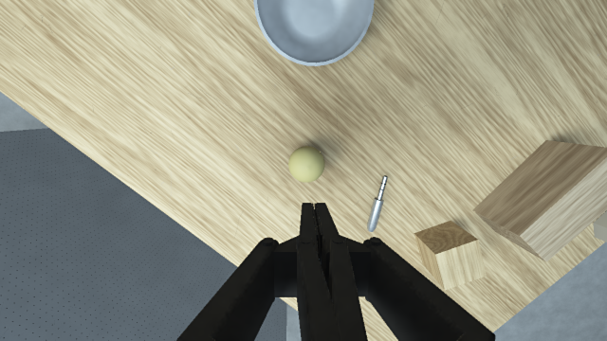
- How much extra distance from the camera does the plug near (377, 206) have compared with the ball near (306, 164)?
[A] 5 cm
[B] 3 cm
- [A] 5 cm
- What's the camera's distance to the block near (549, 197)?
[A] 38 cm
[B] 26 cm
- [B] 26 cm
- What distance is there between the ball near (306, 164) and the cube near (450, 254)?
[A] 76 cm
[B] 38 cm
[C] 9 cm
[D] 19 cm
- [D] 19 cm
